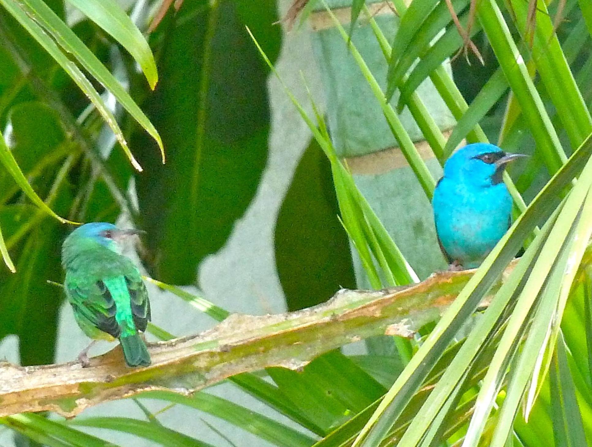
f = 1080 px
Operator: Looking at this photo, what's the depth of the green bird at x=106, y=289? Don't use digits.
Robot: Sixty-seven centimetres.
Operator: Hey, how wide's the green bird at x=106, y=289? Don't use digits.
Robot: Five centimetres.
